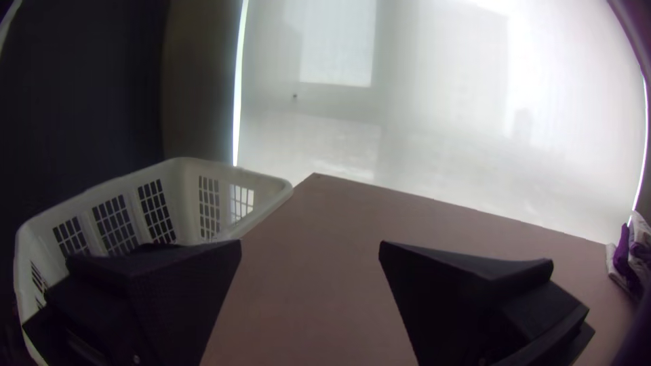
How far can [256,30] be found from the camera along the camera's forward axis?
678mm

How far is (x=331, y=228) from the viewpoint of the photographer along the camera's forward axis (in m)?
0.363

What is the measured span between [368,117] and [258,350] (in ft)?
2.022

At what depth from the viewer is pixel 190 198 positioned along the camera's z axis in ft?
2.026

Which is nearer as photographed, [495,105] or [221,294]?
[221,294]

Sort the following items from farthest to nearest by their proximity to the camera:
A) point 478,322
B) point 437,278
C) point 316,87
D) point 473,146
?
1. point 316,87
2. point 473,146
3. point 437,278
4. point 478,322

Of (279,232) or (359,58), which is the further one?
(359,58)

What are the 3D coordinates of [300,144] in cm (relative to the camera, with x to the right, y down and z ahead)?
(-2.9, -14.0, 74.3)

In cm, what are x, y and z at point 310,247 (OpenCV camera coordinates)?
(0.2, 8.3, 31.6)

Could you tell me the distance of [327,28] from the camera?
1.934ft

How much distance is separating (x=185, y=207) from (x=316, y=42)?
633 millimetres

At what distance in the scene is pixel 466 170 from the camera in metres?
0.562

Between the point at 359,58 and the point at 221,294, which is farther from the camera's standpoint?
the point at 359,58

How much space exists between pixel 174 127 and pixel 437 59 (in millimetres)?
1135

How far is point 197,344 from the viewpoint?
6.3 centimetres

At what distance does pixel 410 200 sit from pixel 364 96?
1.054 feet

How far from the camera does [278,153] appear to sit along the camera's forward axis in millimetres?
788

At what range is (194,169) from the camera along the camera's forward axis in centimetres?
59.7

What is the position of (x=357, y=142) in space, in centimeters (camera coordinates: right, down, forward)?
(14.1, -13.1, 66.8)

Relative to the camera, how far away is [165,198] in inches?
22.58

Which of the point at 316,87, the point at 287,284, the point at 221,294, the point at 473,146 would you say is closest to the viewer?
the point at 221,294

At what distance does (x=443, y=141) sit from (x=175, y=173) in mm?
766

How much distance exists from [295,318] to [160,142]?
1231 mm
